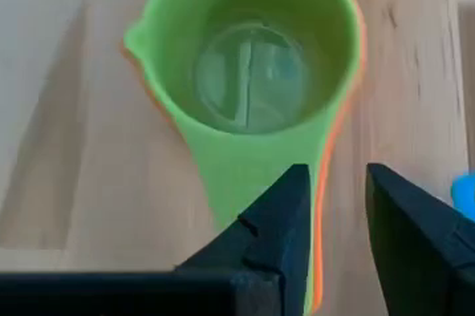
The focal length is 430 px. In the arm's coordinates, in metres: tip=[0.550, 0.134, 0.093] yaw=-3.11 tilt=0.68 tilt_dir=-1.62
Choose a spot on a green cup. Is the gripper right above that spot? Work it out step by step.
Green cup: at (255, 67)
Spot straight below the gripper: (312, 211)
Error right in the picture ≈ -0.029 m
Error up in the picture ≈ 0.068 m
Picture right, in the arm's axes = (cos(yaw), sin(yaw)) = (cos(-3.11), sin(-3.11)) = (-1.000, -0.032)
Picture up, in the arm's axes = (-sin(yaw), cos(yaw)) = (0.032, -1.000)
Move = error right × picture right + error up × picture up = -0.029 × (-1.000, -0.032) + 0.068 × (0.032, -1.000) = (0.031, -0.067) m
New position = tip + move = (0.550, 0.134) + (0.031, -0.067) = (0.581, 0.067) m
Distance to move = √(0.031² + (-0.067)²) = 0.074 m
Lined up (within 0.02 m)? 0.074 ≥ 0.02, so no
